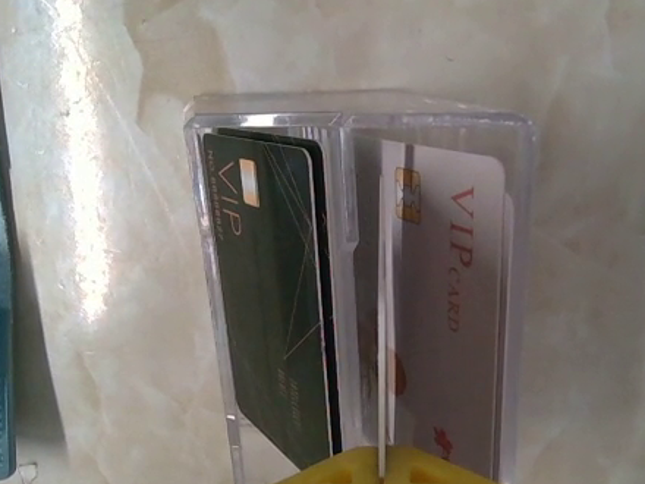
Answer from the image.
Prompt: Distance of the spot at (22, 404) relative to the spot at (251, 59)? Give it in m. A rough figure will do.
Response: 0.14 metres or so.

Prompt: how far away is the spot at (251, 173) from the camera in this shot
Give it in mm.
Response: Depth: 130 millimetres.

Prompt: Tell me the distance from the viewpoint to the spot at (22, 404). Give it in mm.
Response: It's 206 millimetres away.

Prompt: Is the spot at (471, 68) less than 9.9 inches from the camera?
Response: Yes

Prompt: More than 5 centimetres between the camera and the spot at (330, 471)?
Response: Yes

